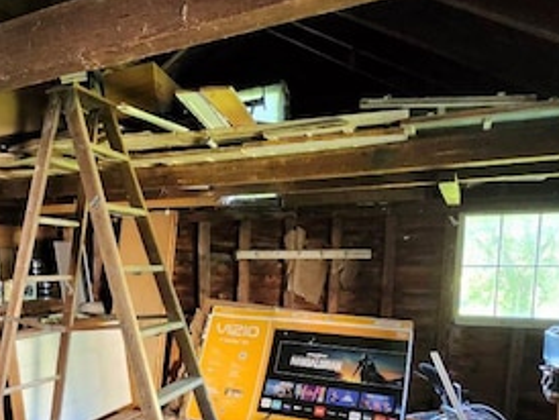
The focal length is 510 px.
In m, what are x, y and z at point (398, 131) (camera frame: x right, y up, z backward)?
(0.44, 0.29, -2.32)

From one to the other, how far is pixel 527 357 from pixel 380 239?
4.51 feet

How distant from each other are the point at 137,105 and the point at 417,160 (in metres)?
1.29

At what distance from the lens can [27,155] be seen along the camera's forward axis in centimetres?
252

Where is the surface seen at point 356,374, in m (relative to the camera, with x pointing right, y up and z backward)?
(0.57, -1.33, -4.17)

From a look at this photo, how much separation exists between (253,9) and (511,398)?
4054 millimetres

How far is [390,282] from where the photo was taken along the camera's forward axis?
4505 mm

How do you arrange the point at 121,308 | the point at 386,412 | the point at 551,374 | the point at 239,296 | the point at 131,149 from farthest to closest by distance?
the point at 239,296
the point at 386,412
the point at 551,374
the point at 131,149
the point at 121,308

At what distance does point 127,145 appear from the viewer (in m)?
2.36

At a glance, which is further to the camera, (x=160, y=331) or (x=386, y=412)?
(x=386, y=412)

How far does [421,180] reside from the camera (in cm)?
323

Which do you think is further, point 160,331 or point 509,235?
point 509,235

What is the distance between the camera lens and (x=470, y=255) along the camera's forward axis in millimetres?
4490

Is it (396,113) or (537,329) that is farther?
(537,329)

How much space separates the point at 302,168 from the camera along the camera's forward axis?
271cm

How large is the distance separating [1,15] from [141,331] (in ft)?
6.48

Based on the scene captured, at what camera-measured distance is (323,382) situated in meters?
4.17

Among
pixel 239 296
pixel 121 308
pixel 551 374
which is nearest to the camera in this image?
pixel 121 308

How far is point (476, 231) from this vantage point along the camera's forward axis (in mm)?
4506

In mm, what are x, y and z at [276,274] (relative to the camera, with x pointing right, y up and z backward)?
(-73, -616, -4787)

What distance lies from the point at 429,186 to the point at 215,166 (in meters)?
1.48

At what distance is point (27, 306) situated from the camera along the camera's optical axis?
3698mm

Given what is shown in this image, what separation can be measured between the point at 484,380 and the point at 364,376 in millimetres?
918
